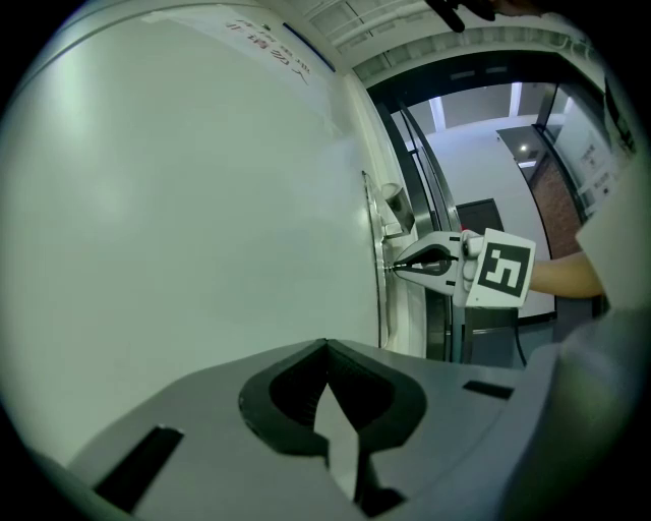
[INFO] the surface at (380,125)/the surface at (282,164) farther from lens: the surface at (380,125)
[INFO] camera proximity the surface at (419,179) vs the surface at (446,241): the surface at (446,241)
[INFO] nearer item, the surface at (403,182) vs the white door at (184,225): the white door at (184,225)
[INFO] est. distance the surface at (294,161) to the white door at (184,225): 11 centimetres
